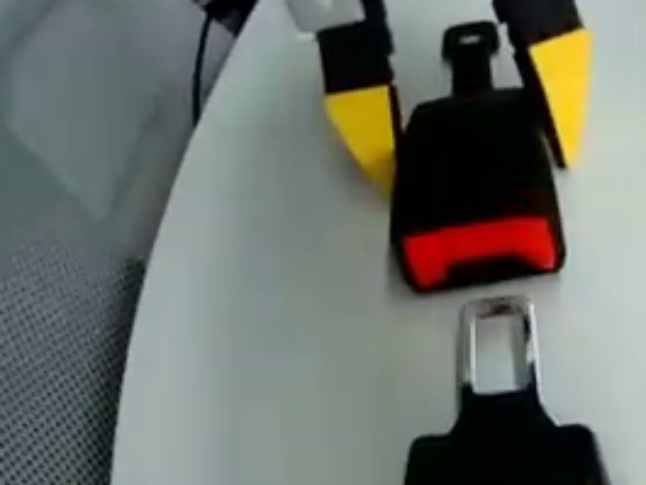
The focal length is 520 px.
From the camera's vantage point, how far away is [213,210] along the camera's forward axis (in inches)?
9.28

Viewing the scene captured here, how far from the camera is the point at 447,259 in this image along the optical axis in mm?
148

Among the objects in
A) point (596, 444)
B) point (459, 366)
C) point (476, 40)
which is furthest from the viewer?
point (476, 40)

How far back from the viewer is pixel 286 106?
0.26 meters

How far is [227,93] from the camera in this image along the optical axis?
299mm

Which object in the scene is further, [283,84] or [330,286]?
[283,84]

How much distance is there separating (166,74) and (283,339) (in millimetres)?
232

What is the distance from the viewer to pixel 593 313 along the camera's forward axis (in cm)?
13.4

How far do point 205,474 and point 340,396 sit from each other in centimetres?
5.6

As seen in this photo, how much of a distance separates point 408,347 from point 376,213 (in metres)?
0.06

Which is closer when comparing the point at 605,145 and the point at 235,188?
the point at 605,145

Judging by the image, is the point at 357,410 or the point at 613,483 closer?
the point at 613,483

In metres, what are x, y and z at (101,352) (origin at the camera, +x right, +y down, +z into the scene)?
(-0.108, 0.047, 0.224)

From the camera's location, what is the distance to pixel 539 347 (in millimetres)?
136

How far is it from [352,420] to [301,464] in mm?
22

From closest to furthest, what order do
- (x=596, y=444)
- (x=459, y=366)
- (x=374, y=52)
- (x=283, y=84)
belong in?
1. (x=596, y=444)
2. (x=459, y=366)
3. (x=374, y=52)
4. (x=283, y=84)

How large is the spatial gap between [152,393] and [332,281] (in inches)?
3.38

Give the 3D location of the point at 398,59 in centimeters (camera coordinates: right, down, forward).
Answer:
(3.4, -9.3, 24.9)

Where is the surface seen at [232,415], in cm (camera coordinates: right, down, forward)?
(-3.4, 5.7, 16.9)

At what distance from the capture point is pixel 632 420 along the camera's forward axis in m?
0.11

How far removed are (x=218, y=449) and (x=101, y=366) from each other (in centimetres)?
9.0

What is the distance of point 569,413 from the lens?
4.77 inches

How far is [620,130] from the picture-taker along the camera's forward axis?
168 mm
